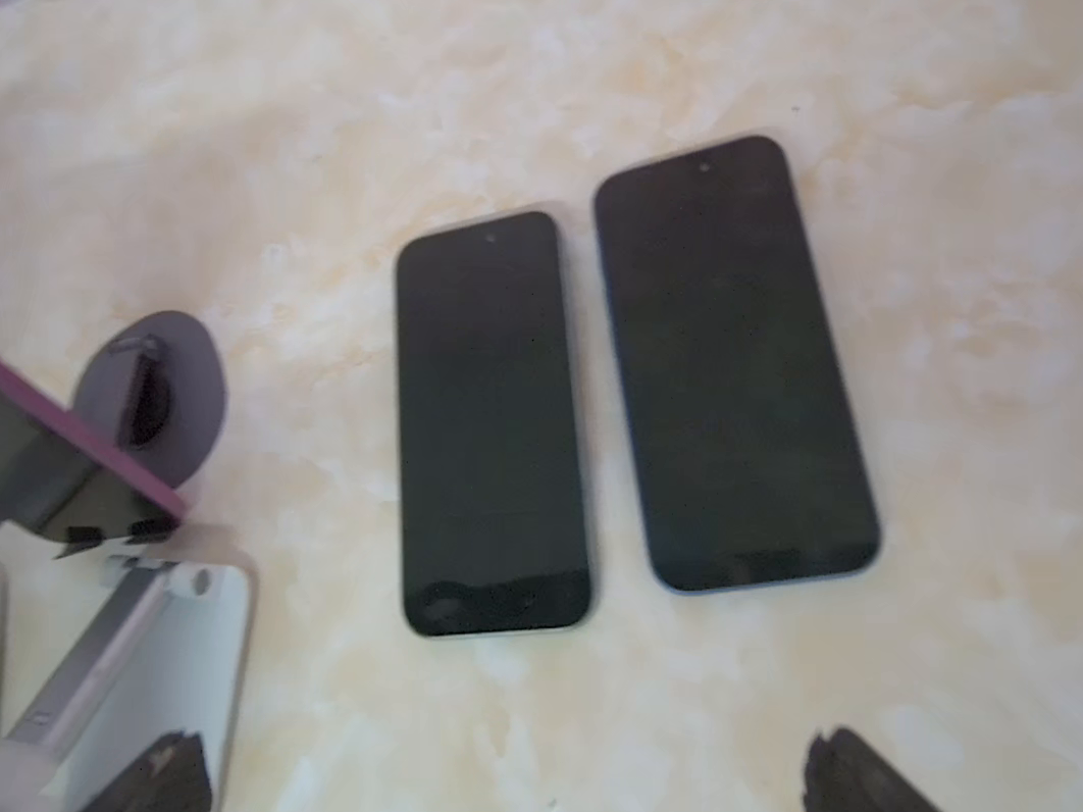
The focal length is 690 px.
teleop here, will the blue-edged phone near (733, 359) fit between the pads at 0.2 meters open?
yes
real length of the blue-edged phone near (733, 359) in m? Number only.
0.146
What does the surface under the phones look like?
A cream, marble-patterned surface
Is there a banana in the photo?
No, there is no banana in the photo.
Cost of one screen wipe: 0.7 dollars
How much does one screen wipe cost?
One screen wipe costs 0.7 dollars.
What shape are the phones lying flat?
Rectangles with rounded corners
